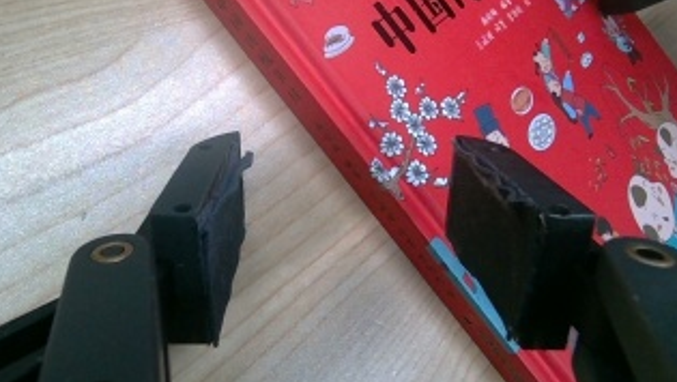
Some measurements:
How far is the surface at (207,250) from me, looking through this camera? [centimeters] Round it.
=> 7
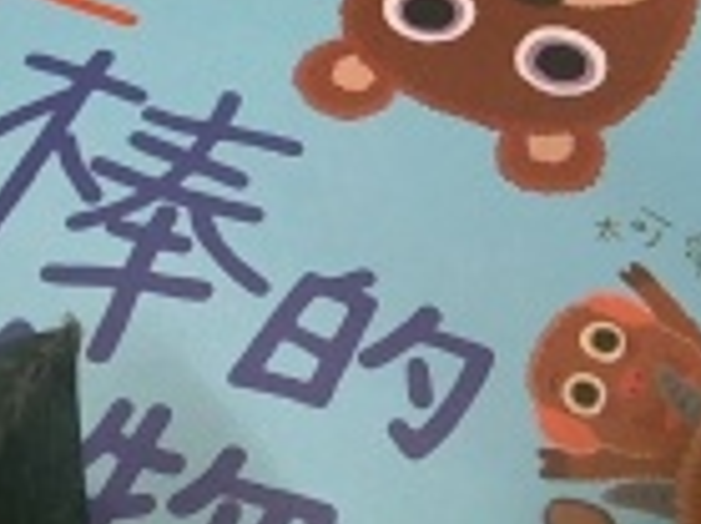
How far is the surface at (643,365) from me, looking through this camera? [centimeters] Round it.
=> 12
